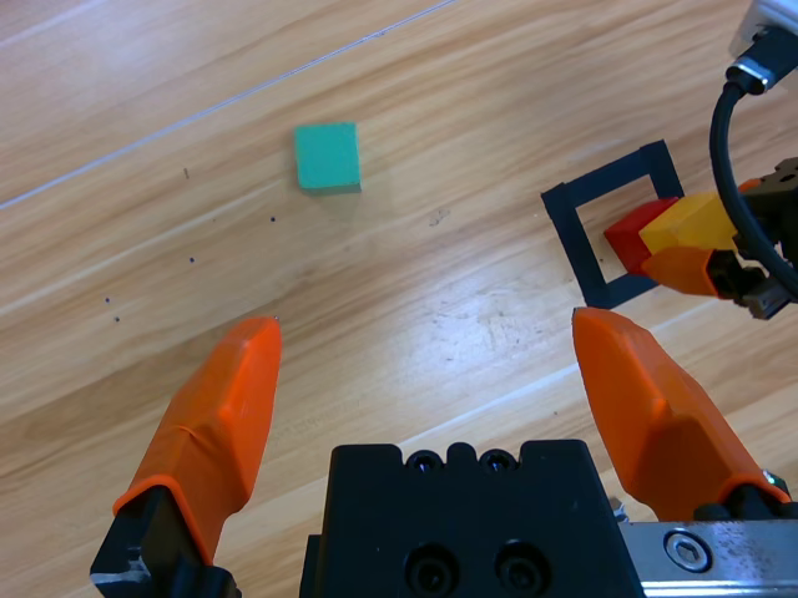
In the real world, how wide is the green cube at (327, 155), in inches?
1.6 inches
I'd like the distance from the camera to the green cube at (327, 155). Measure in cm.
31.9 centimeters
